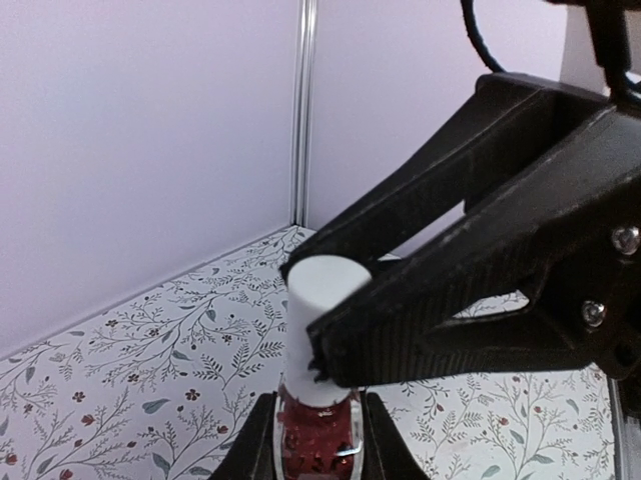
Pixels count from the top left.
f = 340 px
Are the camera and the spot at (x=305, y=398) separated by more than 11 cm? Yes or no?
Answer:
no
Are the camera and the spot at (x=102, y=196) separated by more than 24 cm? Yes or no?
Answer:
yes
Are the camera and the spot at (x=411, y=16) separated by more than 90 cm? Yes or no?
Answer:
no
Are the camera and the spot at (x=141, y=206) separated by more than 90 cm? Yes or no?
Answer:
no
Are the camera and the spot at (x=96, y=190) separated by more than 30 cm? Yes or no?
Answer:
yes
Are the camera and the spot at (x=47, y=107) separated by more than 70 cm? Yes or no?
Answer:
no
